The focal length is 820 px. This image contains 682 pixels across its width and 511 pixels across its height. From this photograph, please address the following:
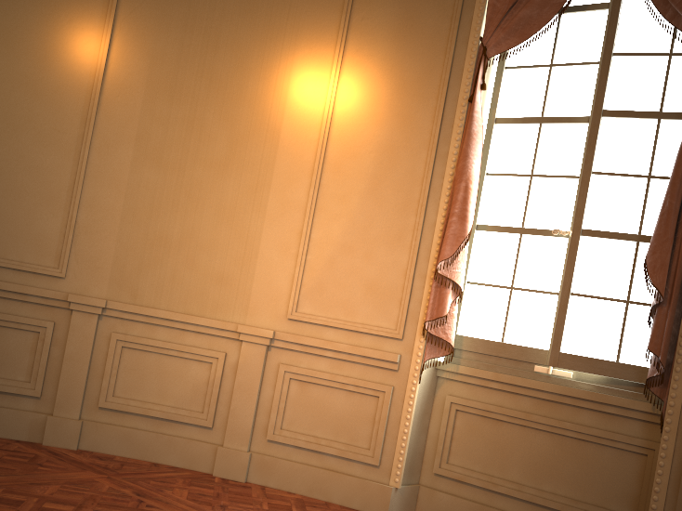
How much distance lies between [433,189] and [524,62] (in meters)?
0.90

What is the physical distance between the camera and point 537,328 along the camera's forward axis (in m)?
4.40

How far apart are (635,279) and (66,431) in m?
3.23

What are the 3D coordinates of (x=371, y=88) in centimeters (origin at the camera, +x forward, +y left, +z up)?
(483, -17, 96)

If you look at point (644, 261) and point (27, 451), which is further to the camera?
point (27, 451)

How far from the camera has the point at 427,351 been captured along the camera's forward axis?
4491mm

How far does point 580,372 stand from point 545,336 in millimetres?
267

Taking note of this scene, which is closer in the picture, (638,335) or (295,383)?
(638,335)

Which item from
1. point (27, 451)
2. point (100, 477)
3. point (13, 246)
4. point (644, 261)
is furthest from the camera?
point (13, 246)

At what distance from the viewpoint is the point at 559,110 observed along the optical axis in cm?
456

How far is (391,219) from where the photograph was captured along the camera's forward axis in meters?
4.68

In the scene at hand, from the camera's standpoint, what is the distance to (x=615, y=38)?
432cm

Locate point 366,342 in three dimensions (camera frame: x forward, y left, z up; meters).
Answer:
(4.63, -0.14, -0.49)

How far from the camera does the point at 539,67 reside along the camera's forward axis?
468 cm

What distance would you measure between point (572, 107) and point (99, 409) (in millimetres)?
3179

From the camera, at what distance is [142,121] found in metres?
4.92

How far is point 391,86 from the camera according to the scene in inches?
189

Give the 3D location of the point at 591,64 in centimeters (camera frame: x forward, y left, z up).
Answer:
(449, -134, 102)

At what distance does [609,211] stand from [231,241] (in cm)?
212

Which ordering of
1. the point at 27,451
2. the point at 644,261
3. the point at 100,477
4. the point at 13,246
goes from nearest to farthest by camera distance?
the point at 644,261, the point at 100,477, the point at 27,451, the point at 13,246

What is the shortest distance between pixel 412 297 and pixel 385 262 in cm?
26

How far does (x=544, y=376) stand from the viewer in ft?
14.1
